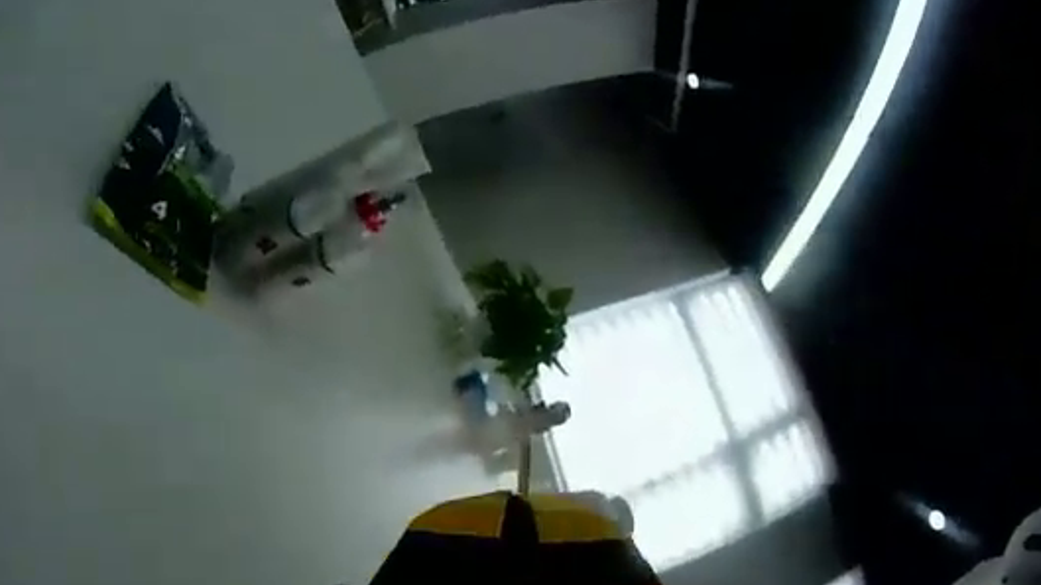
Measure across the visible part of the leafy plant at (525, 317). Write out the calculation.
Physical span ≈ 32.1 cm
Edge pixels: (516, 270), (537, 379)
Apparent span = √((537 − 516)² + (379 − 270)²) = 111 px
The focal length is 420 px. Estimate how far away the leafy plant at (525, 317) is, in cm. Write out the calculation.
Depth = focal length × physical span / apparent span = 420 × 32.1 / 111 = 121.5 cm
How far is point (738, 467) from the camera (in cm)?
211.7
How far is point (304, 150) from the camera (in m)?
0.487
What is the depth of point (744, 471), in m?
2.099
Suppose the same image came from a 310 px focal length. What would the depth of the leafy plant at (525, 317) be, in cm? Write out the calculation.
Depth = focal length × physical span / apparent span = 310 × 32.1 / 111 = 89.6 cm
